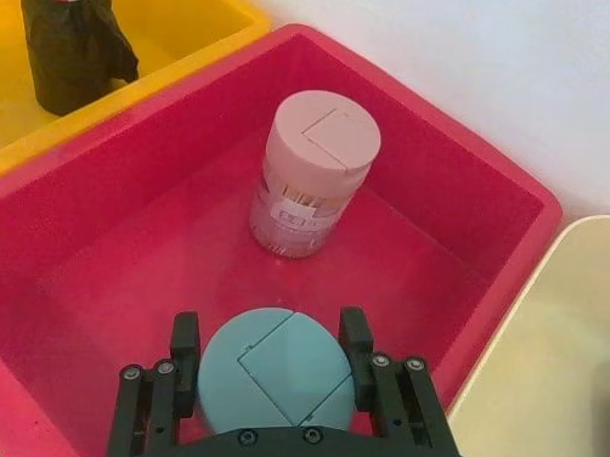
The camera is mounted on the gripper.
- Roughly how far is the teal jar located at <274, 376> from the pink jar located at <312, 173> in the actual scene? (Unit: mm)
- 100 mm
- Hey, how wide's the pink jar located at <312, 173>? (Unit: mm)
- 44 mm
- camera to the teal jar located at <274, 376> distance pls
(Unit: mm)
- 130 mm
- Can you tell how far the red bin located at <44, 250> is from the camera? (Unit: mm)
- 221 mm
